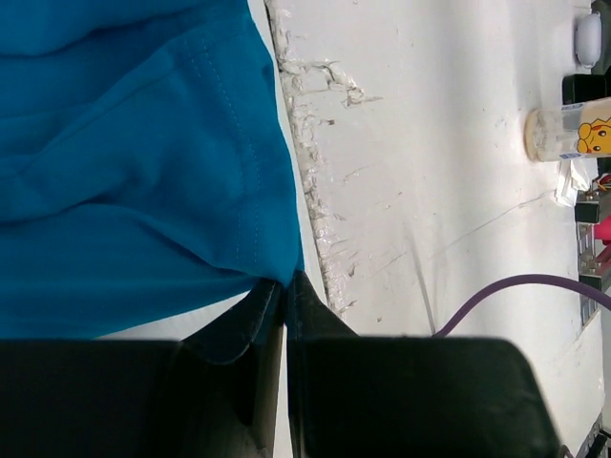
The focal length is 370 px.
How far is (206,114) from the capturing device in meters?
0.183

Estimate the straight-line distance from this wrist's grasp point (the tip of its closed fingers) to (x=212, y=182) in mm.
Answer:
65

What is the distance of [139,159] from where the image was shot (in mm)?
172

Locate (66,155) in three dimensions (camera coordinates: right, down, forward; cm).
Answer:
(-9.8, -3.3, 15.4)

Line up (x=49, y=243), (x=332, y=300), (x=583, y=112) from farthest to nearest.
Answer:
(x=583, y=112) → (x=332, y=300) → (x=49, y=243)

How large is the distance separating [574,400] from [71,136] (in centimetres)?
18.2

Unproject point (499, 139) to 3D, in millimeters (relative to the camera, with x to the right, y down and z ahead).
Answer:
(219, -105, 408)

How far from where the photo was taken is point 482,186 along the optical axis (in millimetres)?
392

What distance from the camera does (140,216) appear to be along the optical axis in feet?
0.567

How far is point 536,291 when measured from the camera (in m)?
0.495

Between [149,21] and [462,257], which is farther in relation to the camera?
[462,257]

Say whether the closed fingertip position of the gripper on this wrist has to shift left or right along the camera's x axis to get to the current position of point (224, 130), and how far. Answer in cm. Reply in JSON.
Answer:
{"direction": "left", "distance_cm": 3.3}

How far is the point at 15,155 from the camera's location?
0.483 ft

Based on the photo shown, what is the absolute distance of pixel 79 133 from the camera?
15.7cm

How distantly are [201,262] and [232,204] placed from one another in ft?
0.114

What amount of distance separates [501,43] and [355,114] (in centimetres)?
24.9

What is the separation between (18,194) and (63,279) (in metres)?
0.039

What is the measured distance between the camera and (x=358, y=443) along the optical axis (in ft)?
0.107

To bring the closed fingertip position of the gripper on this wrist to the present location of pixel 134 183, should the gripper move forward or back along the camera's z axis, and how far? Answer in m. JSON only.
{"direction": "forward", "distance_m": 0.024}

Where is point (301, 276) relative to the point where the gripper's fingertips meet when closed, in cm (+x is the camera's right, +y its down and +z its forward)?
(0.5, -0.2, -1.8)

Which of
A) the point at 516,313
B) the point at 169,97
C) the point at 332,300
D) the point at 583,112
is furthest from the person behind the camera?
the point at 516,313

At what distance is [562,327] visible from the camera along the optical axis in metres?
0.565

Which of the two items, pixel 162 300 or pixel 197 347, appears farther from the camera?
pixel 162 300

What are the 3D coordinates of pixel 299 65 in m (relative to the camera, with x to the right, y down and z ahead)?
(-0.001, -0.109, 0.239)

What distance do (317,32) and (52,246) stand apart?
0.665 ft

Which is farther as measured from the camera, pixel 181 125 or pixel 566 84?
pixel 566 84

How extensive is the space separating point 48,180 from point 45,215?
0.57 inches
